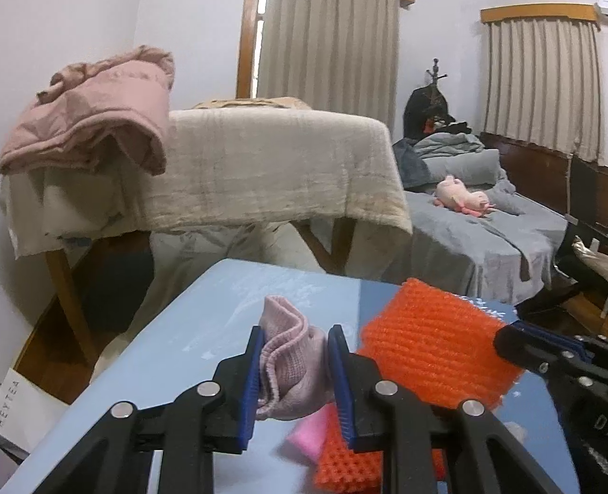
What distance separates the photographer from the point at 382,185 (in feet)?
2.356

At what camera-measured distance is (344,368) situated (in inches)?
3.48

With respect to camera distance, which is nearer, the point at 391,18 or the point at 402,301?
the point at 402,301

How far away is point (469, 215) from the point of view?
1.157 m

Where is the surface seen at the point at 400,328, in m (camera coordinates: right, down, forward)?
(0.070, 0.058, 0.195)

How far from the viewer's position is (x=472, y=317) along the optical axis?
0.165 metres

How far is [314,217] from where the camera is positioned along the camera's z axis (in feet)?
2.454

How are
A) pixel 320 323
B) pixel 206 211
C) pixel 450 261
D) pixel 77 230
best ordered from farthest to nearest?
pixel 450 261, pixel 206 211, pixel 77 230, pixel 320 323

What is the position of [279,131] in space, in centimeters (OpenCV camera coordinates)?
(-5.5, -26.5, 62.8)

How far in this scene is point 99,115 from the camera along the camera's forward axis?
1.248 ft

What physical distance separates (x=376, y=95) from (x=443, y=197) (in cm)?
184.8

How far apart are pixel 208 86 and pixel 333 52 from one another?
1.183 metres

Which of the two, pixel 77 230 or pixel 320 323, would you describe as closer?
pixel 320 323

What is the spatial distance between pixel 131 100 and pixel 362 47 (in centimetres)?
272.4

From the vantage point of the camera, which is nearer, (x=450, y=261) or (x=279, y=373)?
(x=279, y=373)

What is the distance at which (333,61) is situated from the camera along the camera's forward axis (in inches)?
91.27

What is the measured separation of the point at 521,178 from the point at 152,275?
3177mm

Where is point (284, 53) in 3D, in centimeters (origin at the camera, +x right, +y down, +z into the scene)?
(-16.2, -172.4, 216.3)

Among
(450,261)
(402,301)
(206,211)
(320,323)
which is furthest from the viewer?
(450,261)

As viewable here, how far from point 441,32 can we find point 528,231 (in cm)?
278.1

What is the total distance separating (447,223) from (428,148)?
0.961 metres

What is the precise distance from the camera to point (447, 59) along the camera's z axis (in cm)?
257.3

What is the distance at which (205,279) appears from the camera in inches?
19.09
